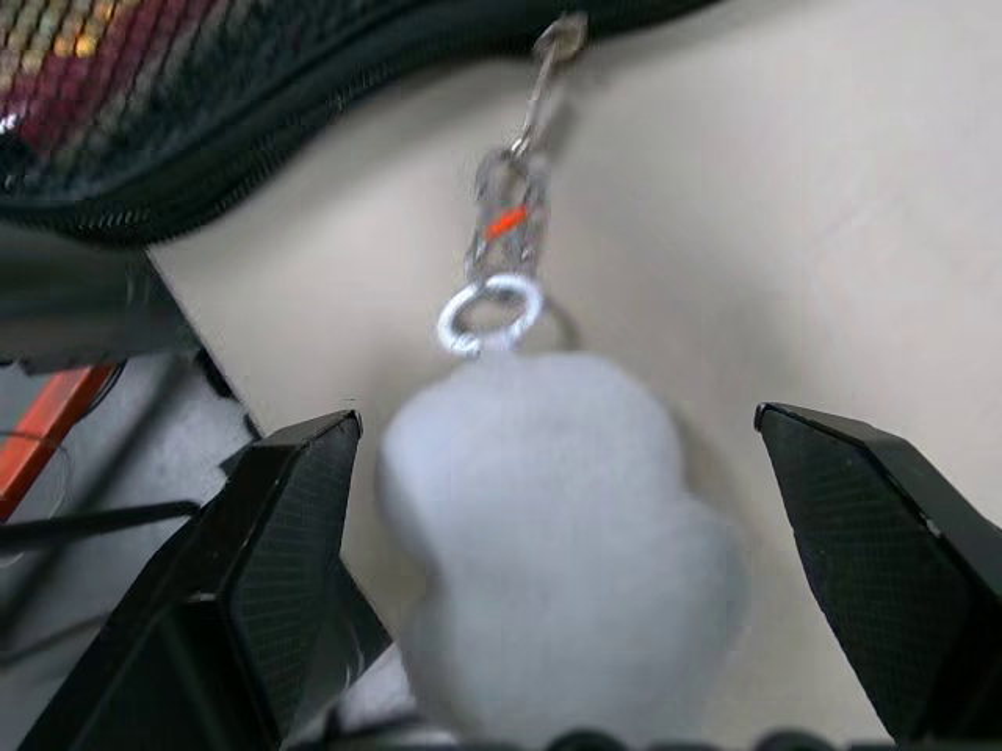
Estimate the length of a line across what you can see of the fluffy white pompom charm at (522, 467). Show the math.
True span ~ 4.9 cm
Edges: (394, 529), (658, 403)
Span in the image = sqrt((658 - 394)**2 + (529 - 403)**2) = 293 px
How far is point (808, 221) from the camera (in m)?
0.14
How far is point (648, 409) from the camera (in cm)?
10.4
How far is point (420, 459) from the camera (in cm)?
10.1
